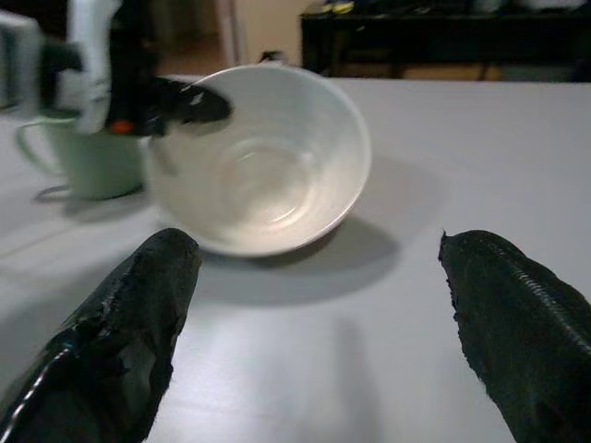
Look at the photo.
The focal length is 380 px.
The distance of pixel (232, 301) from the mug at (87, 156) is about 19.9cm.
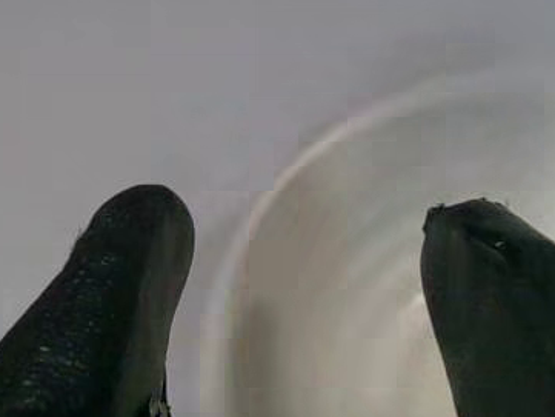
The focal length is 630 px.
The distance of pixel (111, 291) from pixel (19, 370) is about 1.2cm.
